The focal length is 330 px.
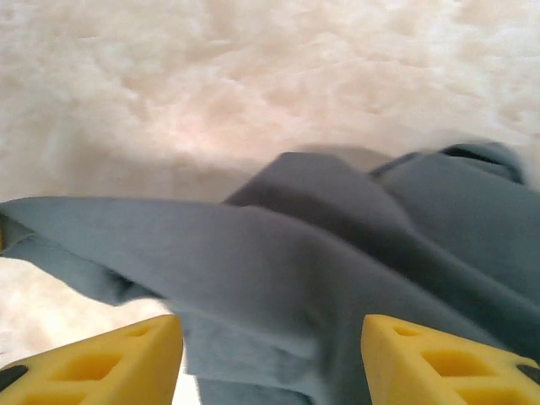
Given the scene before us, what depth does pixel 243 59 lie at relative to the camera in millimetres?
264

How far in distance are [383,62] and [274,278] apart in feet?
0.59

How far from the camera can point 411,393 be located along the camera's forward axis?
0.06 metres

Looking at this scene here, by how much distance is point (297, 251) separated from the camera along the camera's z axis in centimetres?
15.7

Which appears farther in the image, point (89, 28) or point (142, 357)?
point (89, 28)

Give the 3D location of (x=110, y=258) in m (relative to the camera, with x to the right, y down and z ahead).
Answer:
(-0.078, 0.025, 0.160)

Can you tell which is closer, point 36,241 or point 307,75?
point 36,241

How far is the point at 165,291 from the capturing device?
0.15 m

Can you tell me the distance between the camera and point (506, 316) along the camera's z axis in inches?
5.46

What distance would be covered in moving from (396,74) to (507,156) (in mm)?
93

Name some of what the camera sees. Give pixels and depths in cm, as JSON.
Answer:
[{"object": "t-shirt", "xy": [295, 270], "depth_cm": 15.5}]

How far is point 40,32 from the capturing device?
0.32 m

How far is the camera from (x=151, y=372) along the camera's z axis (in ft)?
0.24

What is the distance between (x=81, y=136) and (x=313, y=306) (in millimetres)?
240

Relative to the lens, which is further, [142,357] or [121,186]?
[121,186]

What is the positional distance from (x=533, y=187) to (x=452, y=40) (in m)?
0.12

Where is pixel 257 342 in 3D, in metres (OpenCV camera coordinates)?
(-0.006, 0.065, 0.158)

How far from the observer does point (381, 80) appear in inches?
9.32
